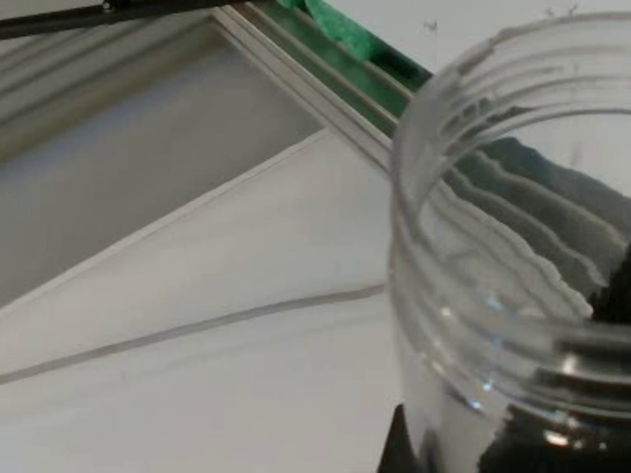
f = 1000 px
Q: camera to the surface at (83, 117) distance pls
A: 115.9 cm.
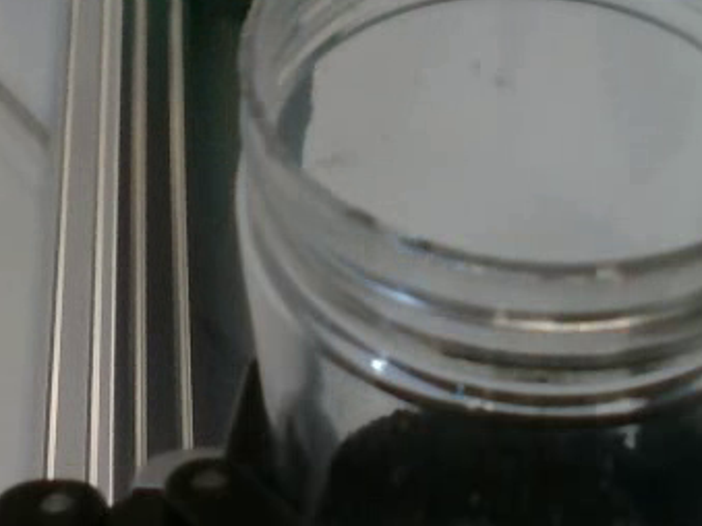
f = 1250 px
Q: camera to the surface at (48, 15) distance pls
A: 79.8 cm.
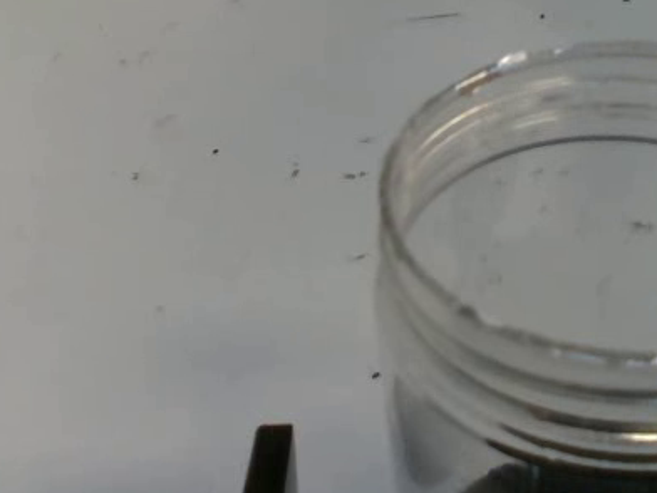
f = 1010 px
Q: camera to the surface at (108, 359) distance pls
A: 36.8 cm.
